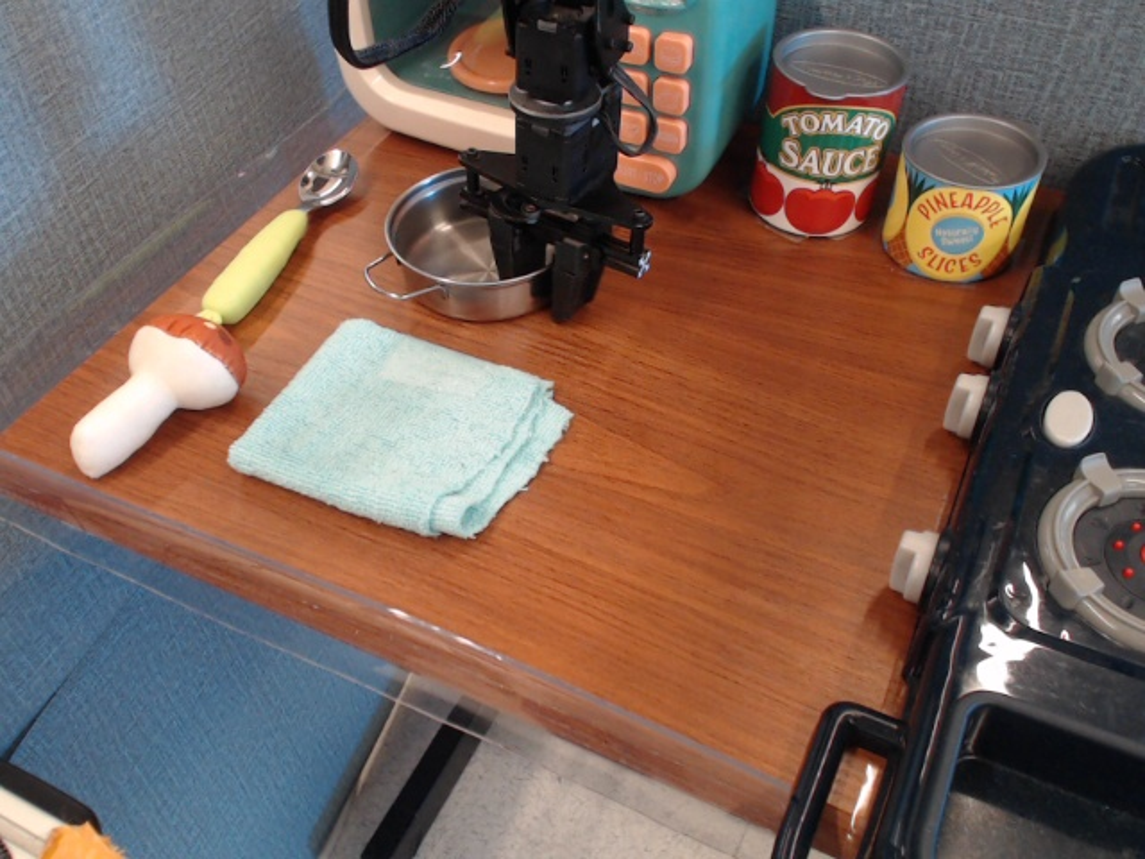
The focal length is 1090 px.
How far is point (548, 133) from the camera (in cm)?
46.7
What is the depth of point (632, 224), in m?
0.478
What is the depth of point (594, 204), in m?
0.486
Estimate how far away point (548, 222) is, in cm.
50.6
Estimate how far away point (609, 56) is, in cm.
45.0
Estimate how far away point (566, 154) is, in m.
0.470
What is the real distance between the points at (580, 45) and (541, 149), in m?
0.052
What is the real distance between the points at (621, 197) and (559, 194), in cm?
2.9
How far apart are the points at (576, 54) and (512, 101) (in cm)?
3.6
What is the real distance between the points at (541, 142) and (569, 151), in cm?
1.3
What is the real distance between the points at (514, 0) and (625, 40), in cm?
5.1
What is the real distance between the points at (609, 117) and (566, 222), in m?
0.051
